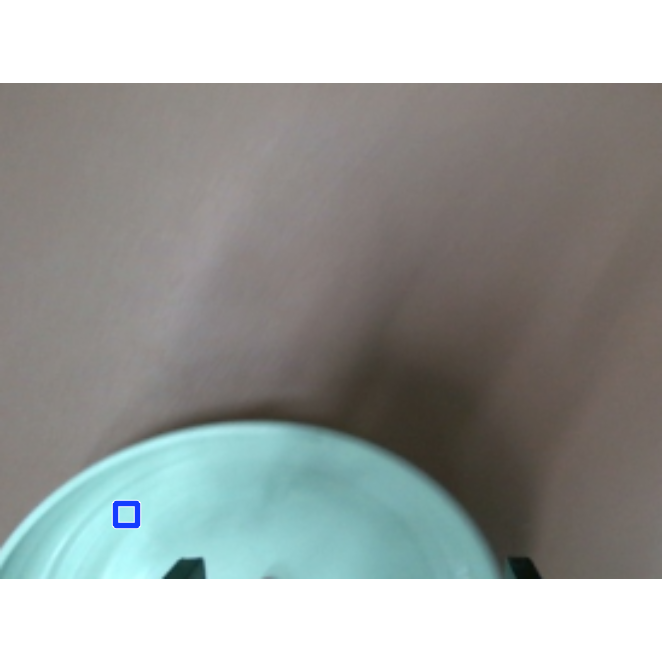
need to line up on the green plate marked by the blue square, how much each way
8.6 cm to the left; 1.0 cm up
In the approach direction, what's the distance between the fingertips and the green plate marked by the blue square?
2.0 cm
